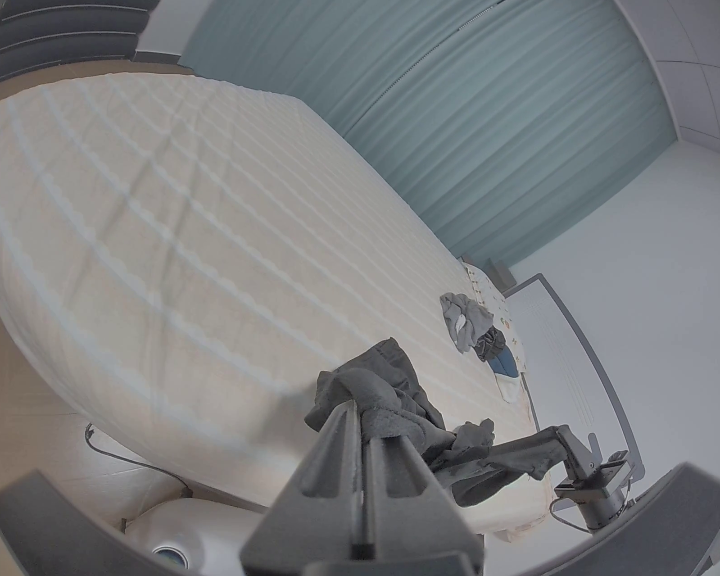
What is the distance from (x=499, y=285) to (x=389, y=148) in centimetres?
134.4

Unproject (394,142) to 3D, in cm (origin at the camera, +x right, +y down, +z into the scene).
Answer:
(23.3, -97.6, 140.9)

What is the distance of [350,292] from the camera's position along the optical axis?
1.447 feet

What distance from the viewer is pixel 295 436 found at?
226mm

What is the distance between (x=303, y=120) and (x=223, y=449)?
1.154m

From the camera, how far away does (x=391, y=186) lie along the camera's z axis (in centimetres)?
158.8

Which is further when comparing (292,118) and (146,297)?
(292,118)

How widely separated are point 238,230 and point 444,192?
1588mm

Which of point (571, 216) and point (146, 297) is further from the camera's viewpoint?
point (571, 216)

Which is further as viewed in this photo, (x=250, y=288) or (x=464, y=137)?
(x=464, y=137)

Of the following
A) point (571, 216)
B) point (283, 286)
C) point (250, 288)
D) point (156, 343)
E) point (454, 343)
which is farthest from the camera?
point (571, 216)

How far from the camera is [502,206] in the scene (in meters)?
1.544

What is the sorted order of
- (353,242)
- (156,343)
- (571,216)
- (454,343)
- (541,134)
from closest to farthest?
(156,343), (353,242), (454,343), (541,134), (571,216)

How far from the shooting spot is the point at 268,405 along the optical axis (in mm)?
226

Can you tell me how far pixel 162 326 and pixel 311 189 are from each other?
1.569 ft

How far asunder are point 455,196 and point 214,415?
179.1 centimetres

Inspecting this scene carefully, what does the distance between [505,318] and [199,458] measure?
4.747ft

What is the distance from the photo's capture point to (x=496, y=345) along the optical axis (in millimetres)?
808

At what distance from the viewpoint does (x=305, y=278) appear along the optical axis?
37.4cm

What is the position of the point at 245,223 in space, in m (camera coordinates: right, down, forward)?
(-0.181, -0.102, 0.338)

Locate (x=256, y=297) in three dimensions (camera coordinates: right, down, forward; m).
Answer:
(-0.135, 0.012, 0.289)

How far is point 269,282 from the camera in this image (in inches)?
12.49

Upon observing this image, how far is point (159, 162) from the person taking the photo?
0.258 meters
